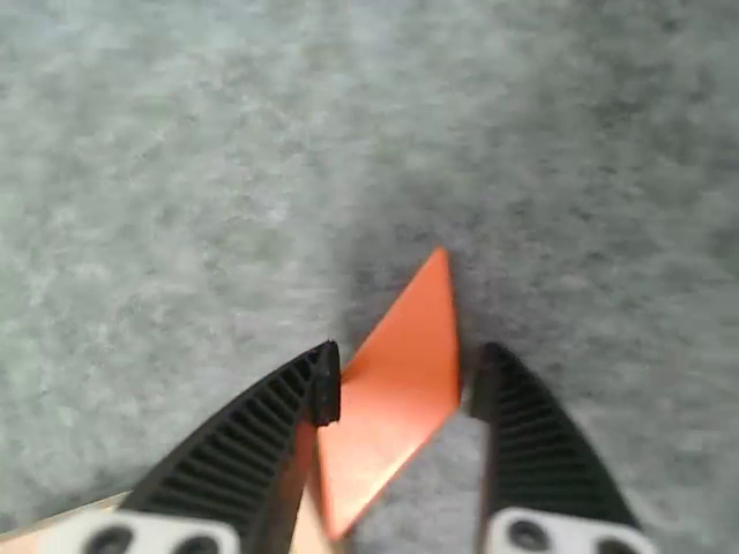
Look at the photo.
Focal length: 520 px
<question>So how far away from us is the spot at (520, 197) in this picture? Answer in mm. Reply in plain English.</question>
<answer>I'd estimate 120 millimetres.</answer>
<question>So how far away from us is the spot at (263, 382) in this picture? Answer in mm. Reply in plain English.</question>
<answer>I'd estimate 107 millimetres.</answer>
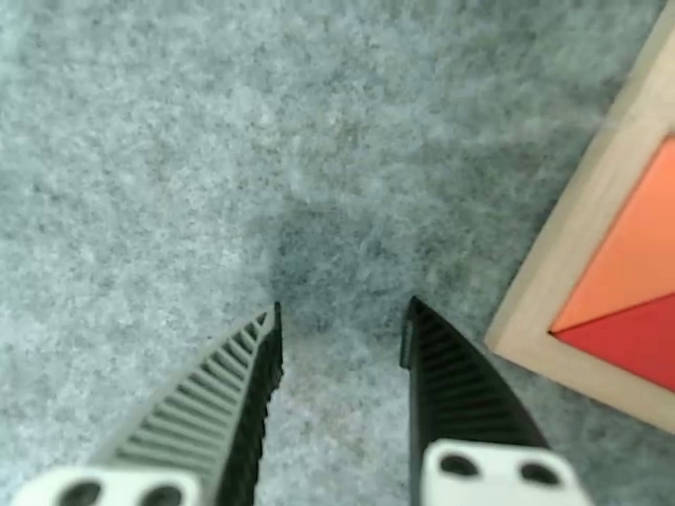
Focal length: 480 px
<question>So how far away from us is the spot at (203, 160) in this picture? Answer in mm. Reply in plain English.</question>
<answer>I'd estimate 109 millimetres.</answer>
<question>So how far away from us is the spot at (484, 465) in this picture? Answer in mm. Reply in plain English.</question>
<answer>I'd estimate 72 millimetres.</answer>
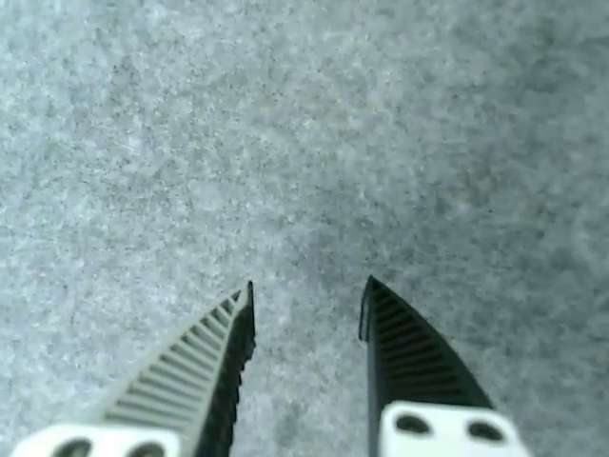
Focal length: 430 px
<question>So how far away from us is the spot at (211, 191) in this picture? Answer in mm. Reply in plain English.</question>
<answer>I'd estimate 142 millimetres.</answer>
<question>So how far away from us is the spot at (305, 402) in this picture? Answer in mm. Reply in plain English.</question>
<answer>I'd estimate 143 millimetres.</answer>
